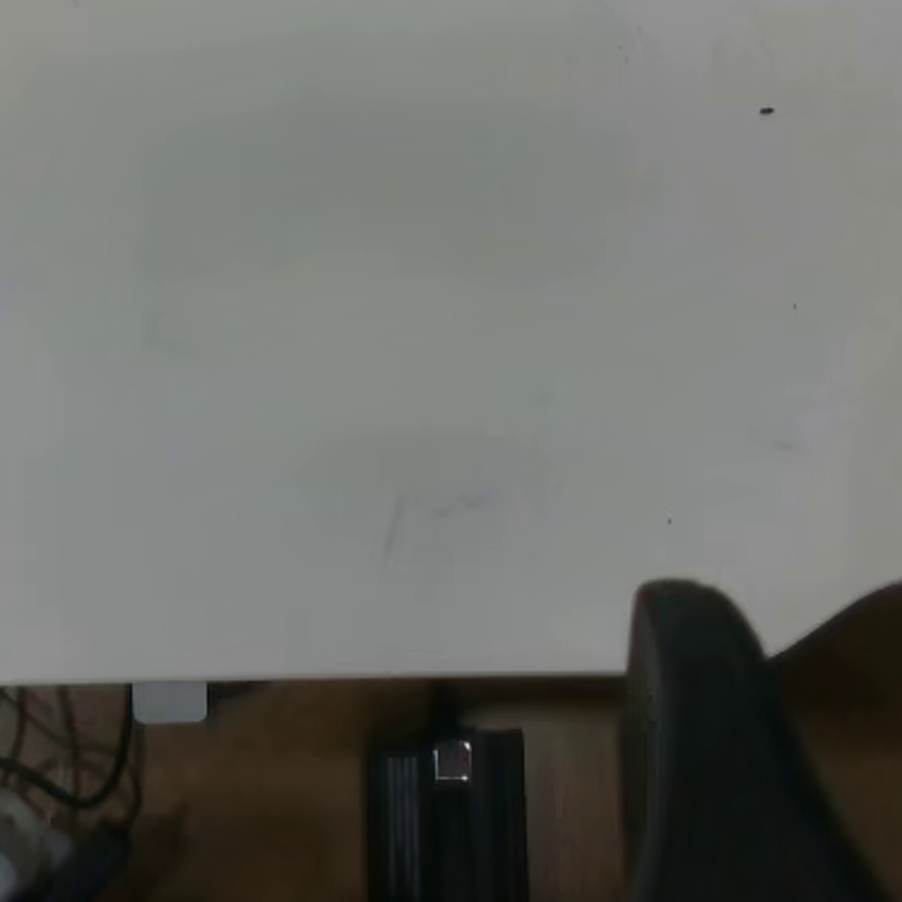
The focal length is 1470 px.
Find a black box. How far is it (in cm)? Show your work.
Location: (446, 819)
Edge pixels: (369, 819), (525, 819)
Size in pixels = 525 - 369 = 156 px
True size ~ 12.3 cm
Depth = focal length * true size / size in pixels = 1470 * 12.3 / 156 = 115.9 cm
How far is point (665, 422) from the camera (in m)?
0.404
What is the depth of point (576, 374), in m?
0.409
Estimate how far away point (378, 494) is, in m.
0.404
